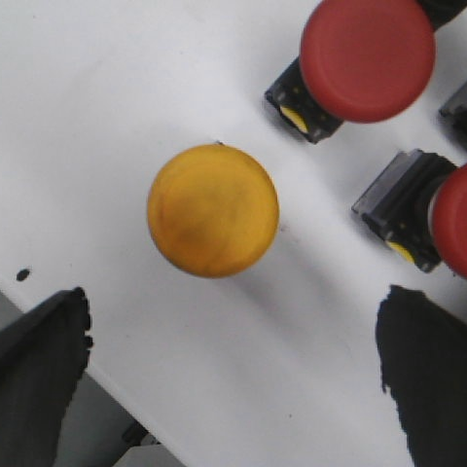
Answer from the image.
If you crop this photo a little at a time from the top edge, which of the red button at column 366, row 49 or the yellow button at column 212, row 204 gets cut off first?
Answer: The red button
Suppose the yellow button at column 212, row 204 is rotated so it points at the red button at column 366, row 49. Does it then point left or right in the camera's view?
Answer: Right
